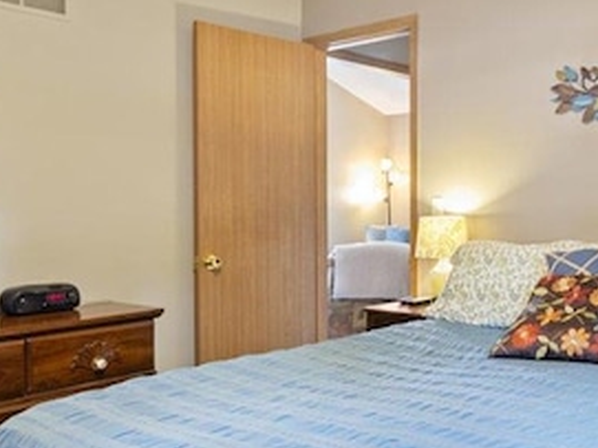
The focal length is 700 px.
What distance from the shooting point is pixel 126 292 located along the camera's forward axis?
3.74m

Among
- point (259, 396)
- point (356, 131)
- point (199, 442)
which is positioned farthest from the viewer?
point (356, 131)

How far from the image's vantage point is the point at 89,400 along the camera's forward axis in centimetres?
185

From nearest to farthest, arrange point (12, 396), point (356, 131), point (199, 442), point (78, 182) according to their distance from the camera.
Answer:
point (199, 442), point (12, 396), point (78, 182), point (356, 131)

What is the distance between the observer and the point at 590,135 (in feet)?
9.71

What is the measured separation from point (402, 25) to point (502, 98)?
78 centimetres

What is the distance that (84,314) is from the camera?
3.22 m

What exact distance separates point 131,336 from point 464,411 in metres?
1.96

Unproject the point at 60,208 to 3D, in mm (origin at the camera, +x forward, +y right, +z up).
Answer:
(3520, -1034, 74)

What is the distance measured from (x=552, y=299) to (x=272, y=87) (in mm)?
2372

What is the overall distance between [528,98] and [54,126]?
2.19 metres

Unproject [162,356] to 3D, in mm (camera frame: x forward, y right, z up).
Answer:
(3822, -652, -671)

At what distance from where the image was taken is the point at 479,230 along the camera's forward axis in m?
3.41

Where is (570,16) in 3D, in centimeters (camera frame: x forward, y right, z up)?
(304, 125, 97)

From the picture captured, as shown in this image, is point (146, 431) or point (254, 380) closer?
point (146, 431)

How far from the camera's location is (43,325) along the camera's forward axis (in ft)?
9.77

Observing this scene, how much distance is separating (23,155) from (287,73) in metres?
1.48

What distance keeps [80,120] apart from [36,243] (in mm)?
604

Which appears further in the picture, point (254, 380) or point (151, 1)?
point (151, 1)

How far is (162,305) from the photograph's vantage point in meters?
3.85

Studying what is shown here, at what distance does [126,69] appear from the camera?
3720 mm

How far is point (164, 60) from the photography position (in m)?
3.84

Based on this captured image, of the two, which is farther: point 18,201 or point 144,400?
point 18,201
